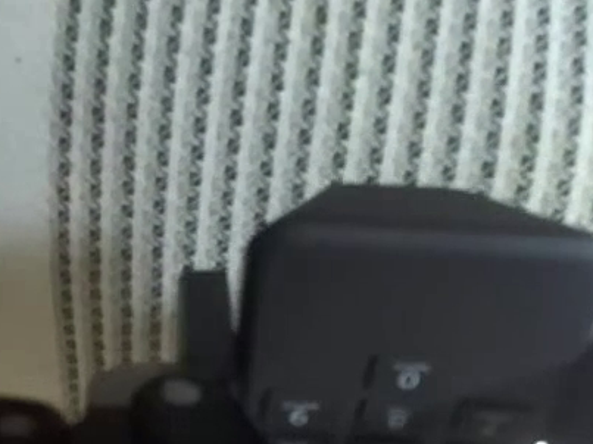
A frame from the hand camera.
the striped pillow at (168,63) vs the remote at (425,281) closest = the remote
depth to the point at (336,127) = 0.22 m
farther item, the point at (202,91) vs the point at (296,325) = the point at (202,91)
